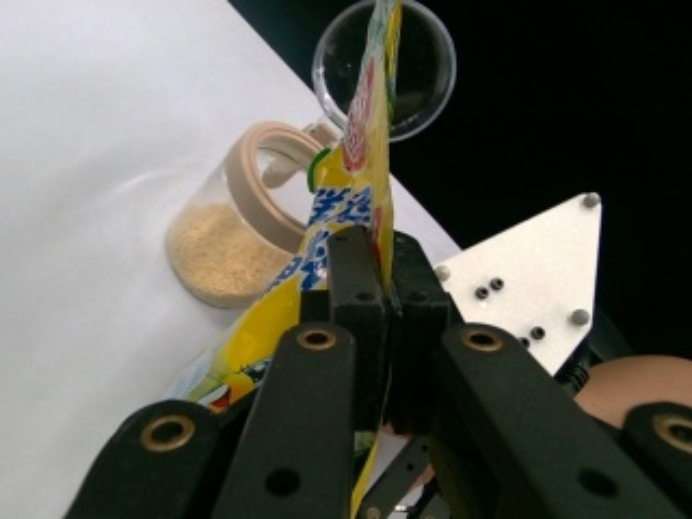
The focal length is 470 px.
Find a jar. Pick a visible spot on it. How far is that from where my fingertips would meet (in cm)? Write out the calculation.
Where the fingertips would meet: pixel (364, 268), depth ≈ 11.2 cm
Jar: pixel (236, 228), depth ≈ 25.0 cm
Forward = object depth - fingertip depth = 25.0 - 11.2 = 13.8 cm
Right of the fingertips ≈ -5.5 cm
Down from the fingertips ≈ -1.9 cm
Total distance = sqrt(forward^2 + right^2 + down^2) = sqrt(13.8^2 + (-5.5)^2 + (-1.9)^2) = 15.0 cm
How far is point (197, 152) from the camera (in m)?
0.353
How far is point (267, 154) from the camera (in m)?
0.285
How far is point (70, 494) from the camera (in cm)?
20.9
